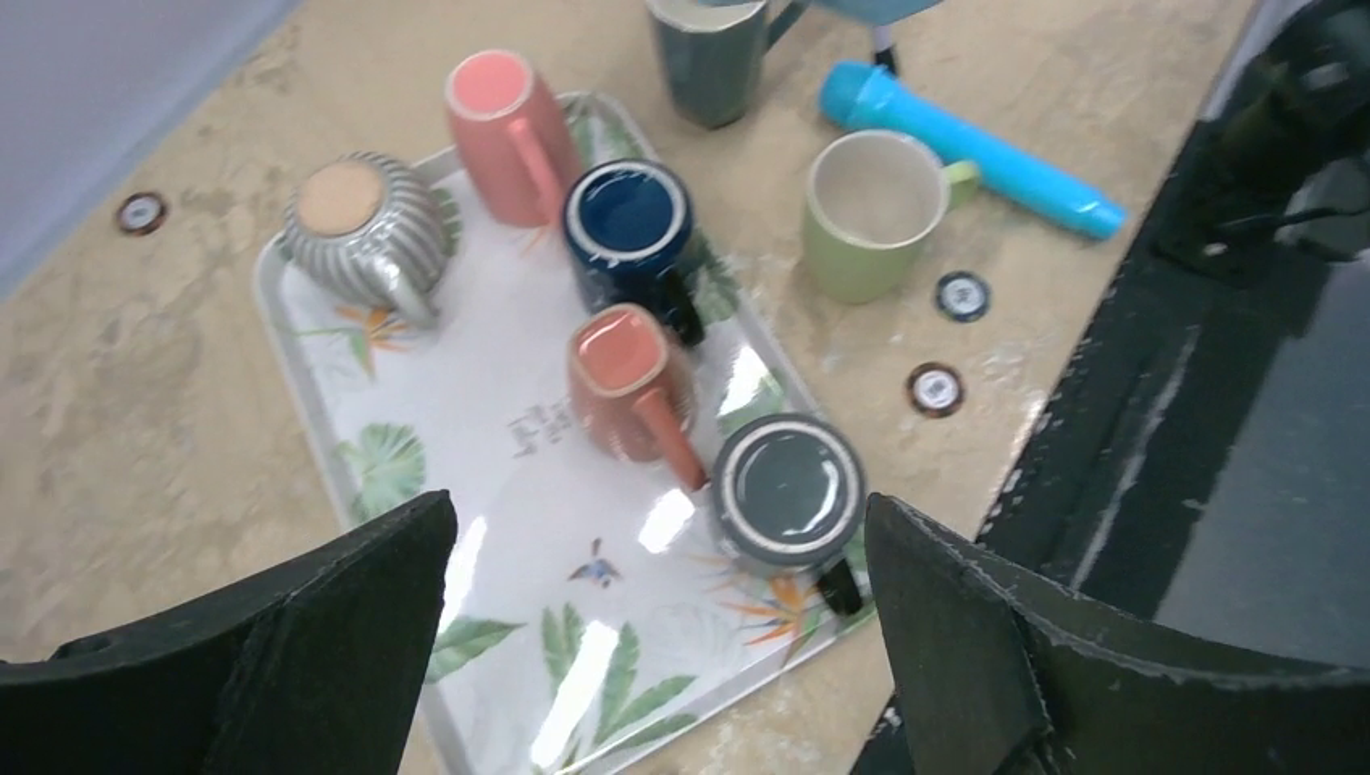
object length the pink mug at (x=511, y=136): 12 cm
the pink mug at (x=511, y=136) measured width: 7 cm
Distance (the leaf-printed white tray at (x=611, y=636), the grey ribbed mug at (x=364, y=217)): 31 cm
